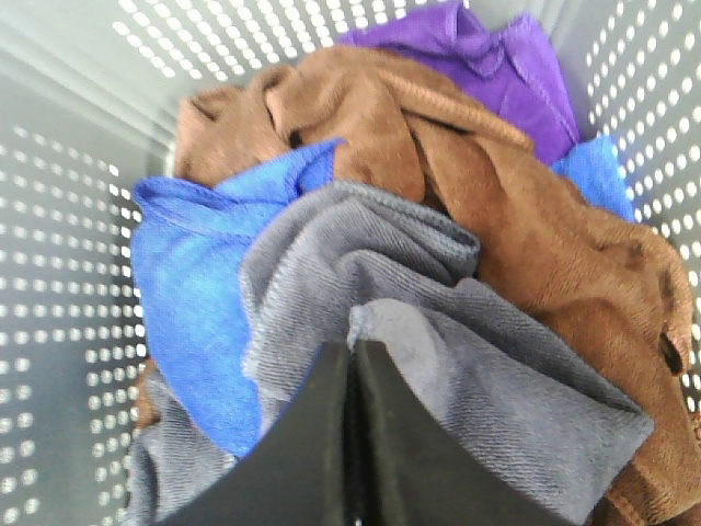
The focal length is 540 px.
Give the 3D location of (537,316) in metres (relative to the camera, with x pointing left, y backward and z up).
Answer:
(-0.073, -0.211, -0.030)

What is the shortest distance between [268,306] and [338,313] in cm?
2.8

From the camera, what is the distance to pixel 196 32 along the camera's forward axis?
0.258m

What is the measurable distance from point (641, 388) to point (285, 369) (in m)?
0.133

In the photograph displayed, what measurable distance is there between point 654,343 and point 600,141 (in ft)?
0.306

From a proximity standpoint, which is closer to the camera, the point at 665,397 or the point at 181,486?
the point at 665,397

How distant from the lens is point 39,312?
8.64 inches

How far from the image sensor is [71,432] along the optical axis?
227mm

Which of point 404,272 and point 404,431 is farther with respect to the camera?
point 404,272

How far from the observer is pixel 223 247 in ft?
0.821

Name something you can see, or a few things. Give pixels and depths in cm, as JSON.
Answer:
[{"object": "perforated grey basket", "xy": [66, 328], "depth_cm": 23.3}, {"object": "blue cloth", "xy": [193, 286], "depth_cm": 24.6}, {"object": "brown cloth", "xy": [494, 218], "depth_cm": 22.6}, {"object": "dark grey towel", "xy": [360, 253], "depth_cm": 21.9}, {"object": "purple cloth", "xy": [482, 55], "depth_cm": 27.8}]

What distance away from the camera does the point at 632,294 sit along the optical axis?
7.88 inches

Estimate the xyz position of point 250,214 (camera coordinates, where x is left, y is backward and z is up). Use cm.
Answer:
(4.5, -24.7, 1.1)

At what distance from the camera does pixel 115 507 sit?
0.244 metres

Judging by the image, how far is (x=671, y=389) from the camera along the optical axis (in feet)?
0.663

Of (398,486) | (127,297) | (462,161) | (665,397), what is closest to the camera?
(398,486)

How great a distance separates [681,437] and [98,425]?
0.778 feet

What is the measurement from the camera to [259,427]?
23.7 cm
